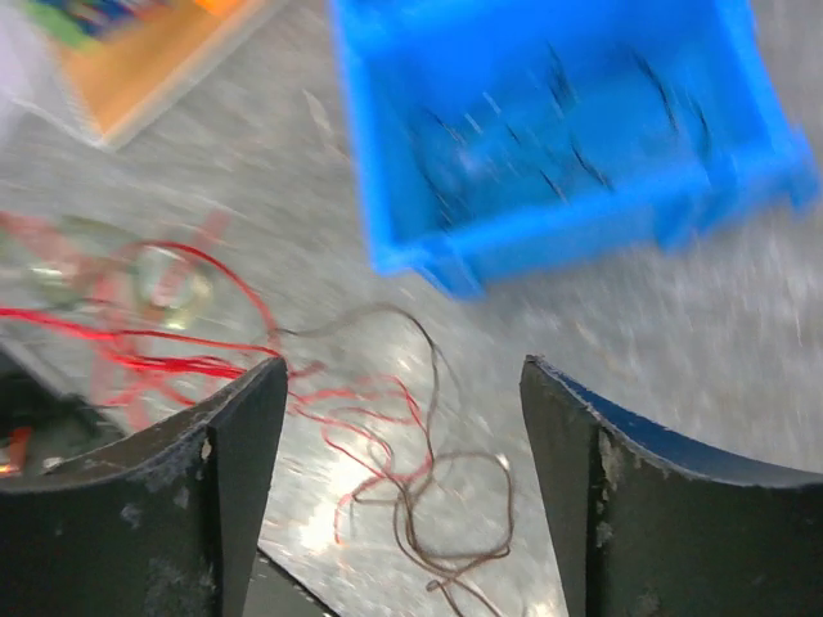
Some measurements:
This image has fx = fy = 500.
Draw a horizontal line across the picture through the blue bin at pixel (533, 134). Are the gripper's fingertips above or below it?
Below.
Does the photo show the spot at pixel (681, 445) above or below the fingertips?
Below.
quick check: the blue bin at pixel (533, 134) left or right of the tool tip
Right.
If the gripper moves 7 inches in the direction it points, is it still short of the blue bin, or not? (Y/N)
Y.
